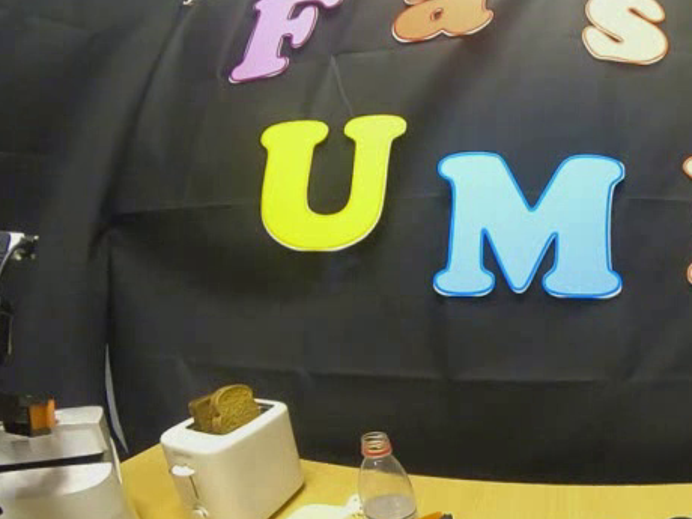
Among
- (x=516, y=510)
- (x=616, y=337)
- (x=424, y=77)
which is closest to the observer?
(x=516, y=510)

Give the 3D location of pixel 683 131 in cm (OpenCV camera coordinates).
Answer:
(60.3, -30.4, 73.3)

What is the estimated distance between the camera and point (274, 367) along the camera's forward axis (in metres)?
1.056

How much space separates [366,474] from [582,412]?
498mm

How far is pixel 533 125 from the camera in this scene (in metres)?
0.873

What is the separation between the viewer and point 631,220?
2.495 feet

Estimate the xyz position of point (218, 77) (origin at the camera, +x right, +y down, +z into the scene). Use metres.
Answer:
(-0.394, -0.531, 1.188)

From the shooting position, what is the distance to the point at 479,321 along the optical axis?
0.869 m

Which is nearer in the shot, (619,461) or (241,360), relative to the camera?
(619,461)

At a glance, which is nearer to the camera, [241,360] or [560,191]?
[560,191]

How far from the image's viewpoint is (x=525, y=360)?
2.685 ft

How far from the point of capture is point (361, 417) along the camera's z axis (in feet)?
3.137

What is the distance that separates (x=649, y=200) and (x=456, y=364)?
50.4 centimetres

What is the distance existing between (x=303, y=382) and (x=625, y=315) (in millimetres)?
676

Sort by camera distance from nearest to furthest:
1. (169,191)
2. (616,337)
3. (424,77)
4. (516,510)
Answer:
(516,510) → (616,337) → (424,77) → (169,191)

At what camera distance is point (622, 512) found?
0.526 meters

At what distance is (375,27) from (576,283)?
807mm

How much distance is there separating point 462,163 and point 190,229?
67.6 cm

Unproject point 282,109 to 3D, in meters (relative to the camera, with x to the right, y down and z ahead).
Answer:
(-0.181, -0.387, 1.092)

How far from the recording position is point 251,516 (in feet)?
1.996

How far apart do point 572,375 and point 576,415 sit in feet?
0.288

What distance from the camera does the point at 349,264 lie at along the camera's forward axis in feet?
3.283
